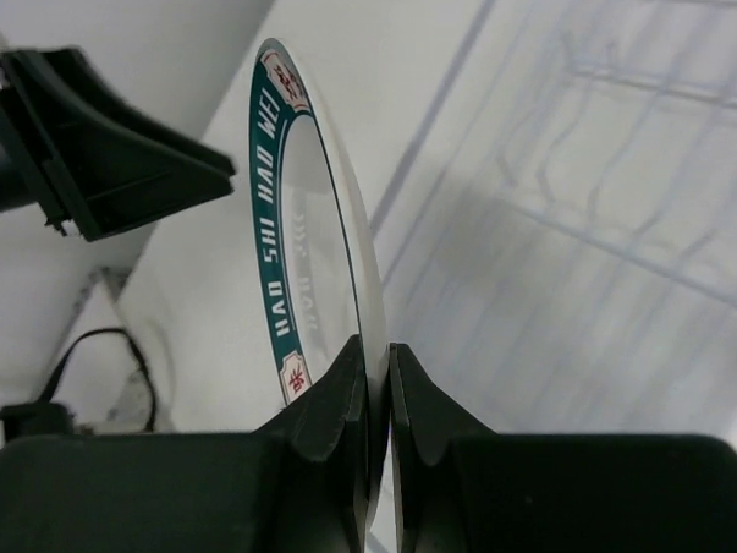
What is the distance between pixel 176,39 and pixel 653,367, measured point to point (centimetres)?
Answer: 71.0 centimetres.
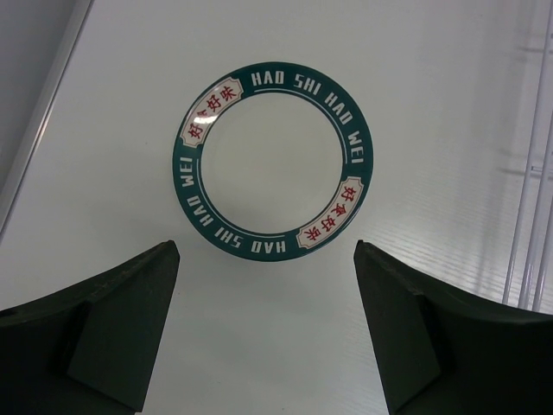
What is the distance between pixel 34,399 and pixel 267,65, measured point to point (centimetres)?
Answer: 30.5 centimetres.
